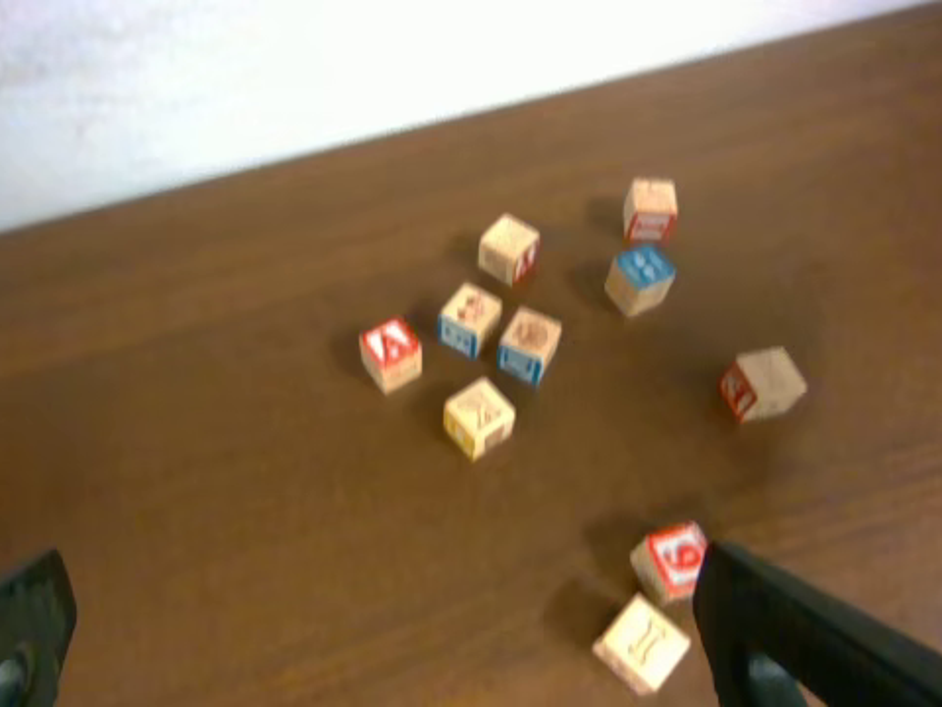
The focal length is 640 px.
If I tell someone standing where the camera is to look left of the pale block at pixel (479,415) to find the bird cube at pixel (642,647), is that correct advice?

No.

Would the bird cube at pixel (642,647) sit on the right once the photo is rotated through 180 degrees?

No.

